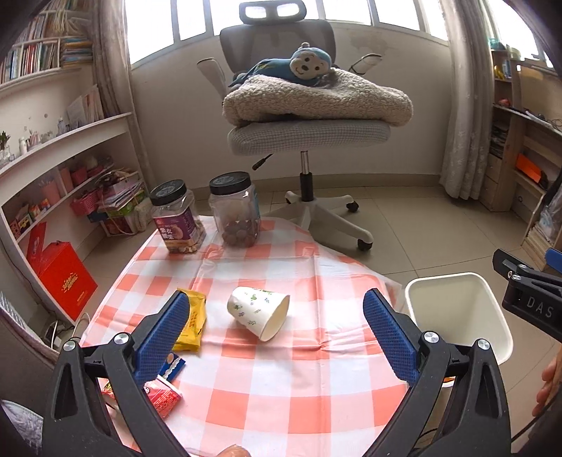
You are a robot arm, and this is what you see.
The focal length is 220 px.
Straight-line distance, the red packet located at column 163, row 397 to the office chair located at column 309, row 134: 0.593 m.
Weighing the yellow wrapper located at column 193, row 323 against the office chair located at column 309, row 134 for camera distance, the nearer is the yellow wrapper.
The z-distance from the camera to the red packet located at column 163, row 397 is 0.204 m.
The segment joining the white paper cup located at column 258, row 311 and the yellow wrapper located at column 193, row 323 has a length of 0.131 m.
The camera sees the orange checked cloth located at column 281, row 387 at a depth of 0.247 m.
